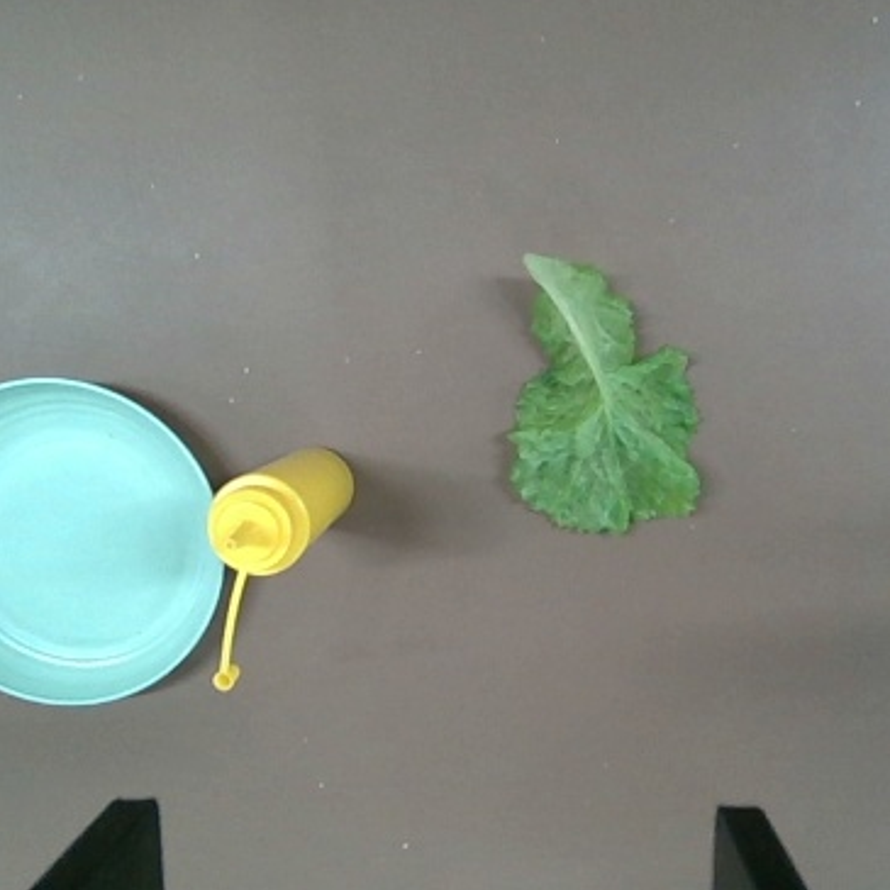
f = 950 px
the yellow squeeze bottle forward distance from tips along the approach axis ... 26.3 cm
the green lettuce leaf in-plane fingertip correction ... 7.2 cm to the right, 5.3 cm up
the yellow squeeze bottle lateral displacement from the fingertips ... 9.3 cm to the left
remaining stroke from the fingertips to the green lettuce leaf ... 38.8 cm
